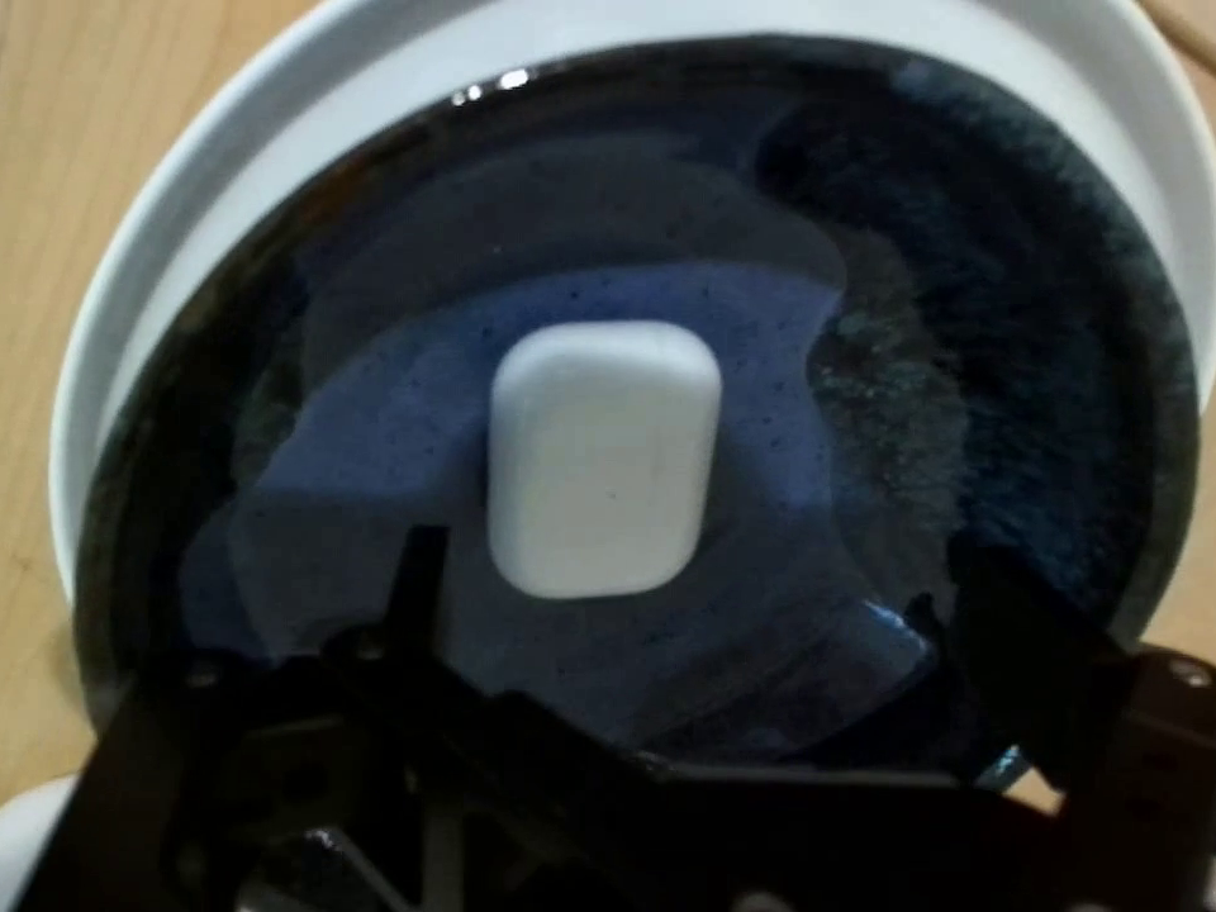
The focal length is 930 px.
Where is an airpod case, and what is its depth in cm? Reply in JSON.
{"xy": [604, 457], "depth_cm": 18.2}
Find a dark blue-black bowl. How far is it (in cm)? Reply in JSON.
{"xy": [1051, 369], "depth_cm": 15.7}
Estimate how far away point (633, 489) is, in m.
0.186
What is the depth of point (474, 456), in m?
0.188
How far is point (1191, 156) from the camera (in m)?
0.181
